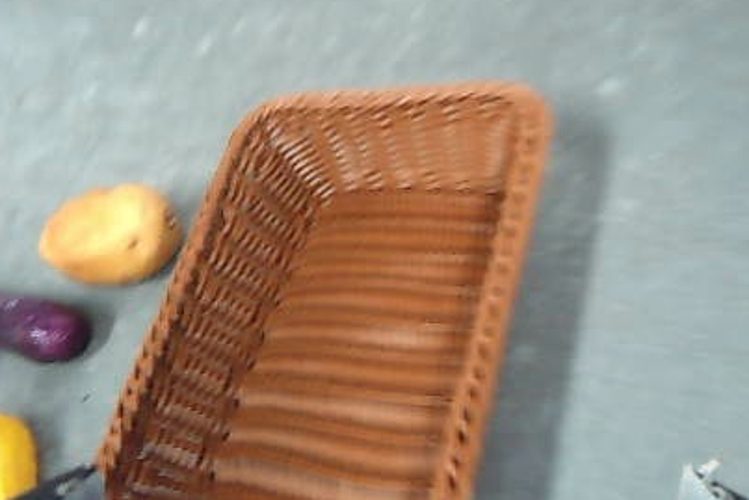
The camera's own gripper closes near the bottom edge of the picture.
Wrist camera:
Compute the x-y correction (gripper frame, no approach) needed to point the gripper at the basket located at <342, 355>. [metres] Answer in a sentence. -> In the tool frame, pointing the fingers straight at the basket located at <342, 355> calls for a shift of 0.037 metres to the left and 0.111 metres down.
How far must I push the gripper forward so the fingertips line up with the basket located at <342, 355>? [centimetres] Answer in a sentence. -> The basket located at <342, 355> lies ahead of the gripper tips, along the gripper axis, by 31.3 centimetres.
